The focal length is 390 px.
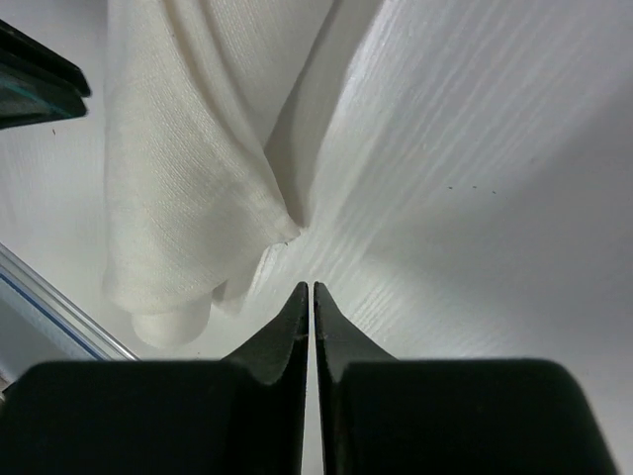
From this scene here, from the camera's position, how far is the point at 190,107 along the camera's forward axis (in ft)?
0.39

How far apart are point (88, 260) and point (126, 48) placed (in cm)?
24.0

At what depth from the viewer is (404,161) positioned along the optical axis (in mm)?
137

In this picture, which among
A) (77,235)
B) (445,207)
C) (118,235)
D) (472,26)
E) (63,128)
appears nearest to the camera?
(472,26)

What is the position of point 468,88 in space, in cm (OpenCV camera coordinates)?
(4.6, -4.5, 11.5)

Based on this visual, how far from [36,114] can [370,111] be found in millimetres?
121

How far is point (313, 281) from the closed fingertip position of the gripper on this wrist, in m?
0.04

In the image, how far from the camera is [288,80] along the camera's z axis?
126 mm

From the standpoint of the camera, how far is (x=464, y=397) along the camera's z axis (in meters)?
0.03

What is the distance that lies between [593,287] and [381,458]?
13.1 cm

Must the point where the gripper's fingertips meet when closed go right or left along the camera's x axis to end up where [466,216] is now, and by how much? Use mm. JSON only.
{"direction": "right", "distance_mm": 55}

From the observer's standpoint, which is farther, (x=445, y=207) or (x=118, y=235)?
(x=118, y=235)

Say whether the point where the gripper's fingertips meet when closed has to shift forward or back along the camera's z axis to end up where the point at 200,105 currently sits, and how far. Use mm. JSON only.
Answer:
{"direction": "back", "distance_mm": 31}

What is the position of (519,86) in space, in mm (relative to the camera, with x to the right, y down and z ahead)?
(58, -43, 108)

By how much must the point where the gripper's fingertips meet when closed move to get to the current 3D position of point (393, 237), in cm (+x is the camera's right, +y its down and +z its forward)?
(3.3, -2.1, 0.6)

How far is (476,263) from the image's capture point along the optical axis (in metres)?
0.14

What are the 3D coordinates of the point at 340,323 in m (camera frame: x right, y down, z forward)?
(0.007, 0.022, 0.103)

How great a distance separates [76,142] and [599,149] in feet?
0.85

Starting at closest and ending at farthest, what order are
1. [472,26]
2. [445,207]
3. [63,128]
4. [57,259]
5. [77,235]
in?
[472,26]
[445,207]
[63,128]
[77,235]
[57,259]

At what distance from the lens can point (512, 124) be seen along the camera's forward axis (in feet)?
0.37

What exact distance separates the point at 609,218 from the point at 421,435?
0.387ft

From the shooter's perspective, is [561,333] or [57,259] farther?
[57,259]

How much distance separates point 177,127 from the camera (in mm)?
124

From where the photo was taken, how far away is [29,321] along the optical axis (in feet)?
1.56

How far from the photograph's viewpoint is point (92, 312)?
36.5cm

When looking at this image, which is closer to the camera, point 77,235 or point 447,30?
point 447,30

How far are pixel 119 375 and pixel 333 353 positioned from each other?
0.178 feet
